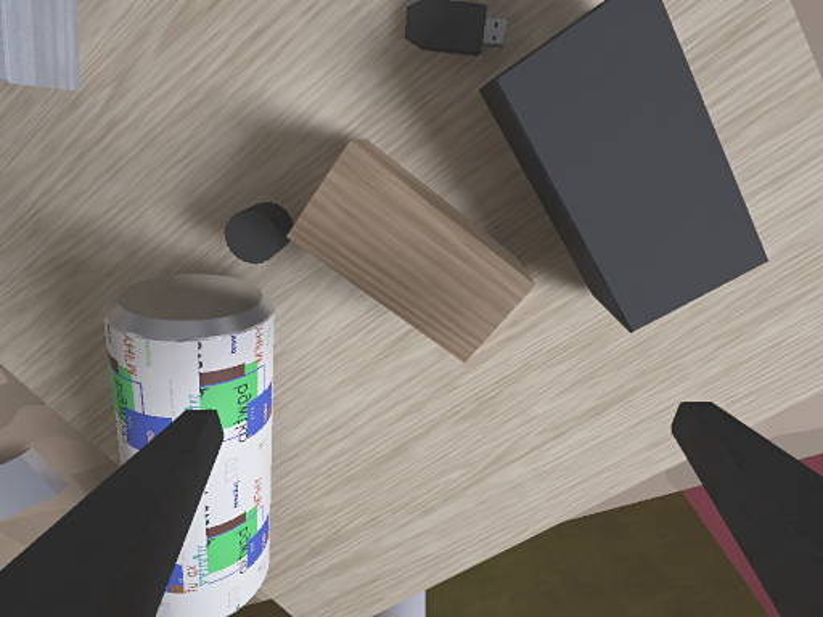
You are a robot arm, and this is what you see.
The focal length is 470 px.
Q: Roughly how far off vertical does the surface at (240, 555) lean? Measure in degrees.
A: 36°
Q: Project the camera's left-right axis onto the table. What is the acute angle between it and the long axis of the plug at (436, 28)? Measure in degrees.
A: 6°
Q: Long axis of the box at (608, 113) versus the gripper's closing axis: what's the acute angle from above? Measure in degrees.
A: 57°
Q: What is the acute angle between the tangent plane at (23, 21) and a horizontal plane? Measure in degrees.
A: 90°
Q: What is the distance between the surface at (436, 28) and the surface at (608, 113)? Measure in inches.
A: 2.5 inches
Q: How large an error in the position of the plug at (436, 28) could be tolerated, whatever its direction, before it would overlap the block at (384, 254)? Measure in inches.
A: 1.3 inches
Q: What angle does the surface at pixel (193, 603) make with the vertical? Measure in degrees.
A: 75°
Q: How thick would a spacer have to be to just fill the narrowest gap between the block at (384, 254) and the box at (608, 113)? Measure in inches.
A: 0.7 inches
